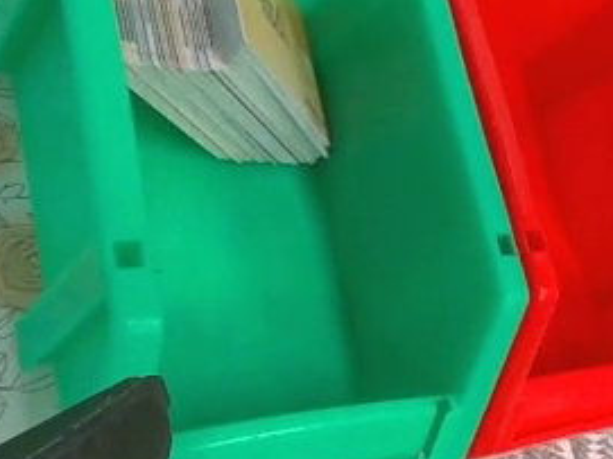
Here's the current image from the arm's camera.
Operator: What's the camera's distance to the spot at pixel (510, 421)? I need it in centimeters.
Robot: 30.0 cm
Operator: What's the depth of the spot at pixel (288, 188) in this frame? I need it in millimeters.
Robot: 347 mm
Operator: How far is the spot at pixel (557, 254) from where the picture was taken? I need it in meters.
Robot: 0.408 m
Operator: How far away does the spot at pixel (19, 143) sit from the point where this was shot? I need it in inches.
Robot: 12.0 in
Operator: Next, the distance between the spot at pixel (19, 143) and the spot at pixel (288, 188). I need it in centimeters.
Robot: 8.9 cm
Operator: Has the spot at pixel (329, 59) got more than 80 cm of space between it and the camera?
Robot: no
